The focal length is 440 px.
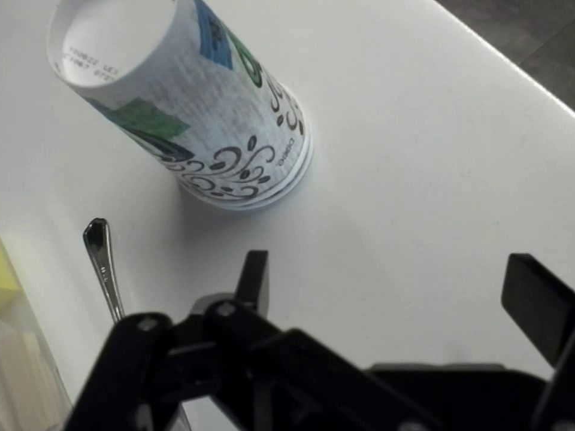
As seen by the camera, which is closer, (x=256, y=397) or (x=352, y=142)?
(x=256, y=397)

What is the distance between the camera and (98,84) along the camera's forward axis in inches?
6.39

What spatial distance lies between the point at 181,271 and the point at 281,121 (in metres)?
0.112

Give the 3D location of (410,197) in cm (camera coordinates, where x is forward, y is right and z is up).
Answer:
(23.1, 6.5, 0.9)

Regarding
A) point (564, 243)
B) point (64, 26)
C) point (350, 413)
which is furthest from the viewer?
point (564, 243)

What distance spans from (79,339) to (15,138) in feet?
0.593

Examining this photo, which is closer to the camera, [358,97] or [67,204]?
[358,97]

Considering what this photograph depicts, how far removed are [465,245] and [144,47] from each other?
0.549ft

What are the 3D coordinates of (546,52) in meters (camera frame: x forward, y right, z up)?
(1.004, 0.603, 0.379)

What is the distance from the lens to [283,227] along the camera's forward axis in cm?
25.3

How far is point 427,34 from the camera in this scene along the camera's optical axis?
0.254m

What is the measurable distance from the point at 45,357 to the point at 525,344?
0.918 feet

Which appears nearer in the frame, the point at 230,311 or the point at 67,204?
the point at 230,311

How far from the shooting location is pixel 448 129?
0.767ft

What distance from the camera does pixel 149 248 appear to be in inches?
11.13

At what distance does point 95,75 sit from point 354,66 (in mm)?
155

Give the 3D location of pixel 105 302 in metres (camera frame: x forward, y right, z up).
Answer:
(0.284, -0.115, -0.056)

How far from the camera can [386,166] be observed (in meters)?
0.241

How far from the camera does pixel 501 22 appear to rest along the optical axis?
106.3cm

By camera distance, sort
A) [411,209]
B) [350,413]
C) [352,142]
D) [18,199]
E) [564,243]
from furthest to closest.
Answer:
[18,199] > [352,142] > [411,209] > [564,243] > [350,413]

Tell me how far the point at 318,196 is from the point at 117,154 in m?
0.155

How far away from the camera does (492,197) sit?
8.52 inches

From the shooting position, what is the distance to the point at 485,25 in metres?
1.076
